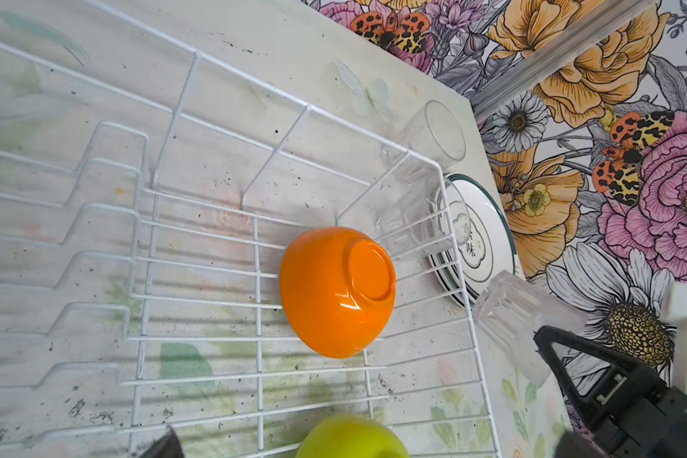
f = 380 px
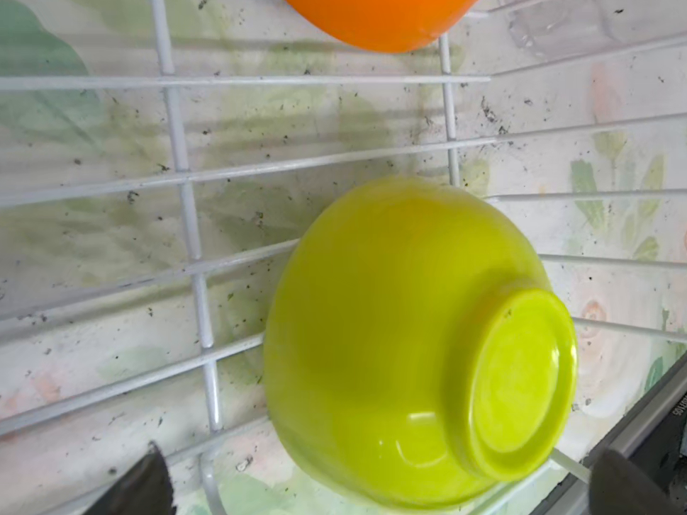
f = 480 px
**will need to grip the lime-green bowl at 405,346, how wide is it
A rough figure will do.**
10 cm

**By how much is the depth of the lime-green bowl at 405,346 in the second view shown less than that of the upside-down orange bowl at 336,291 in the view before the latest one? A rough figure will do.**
17 cm

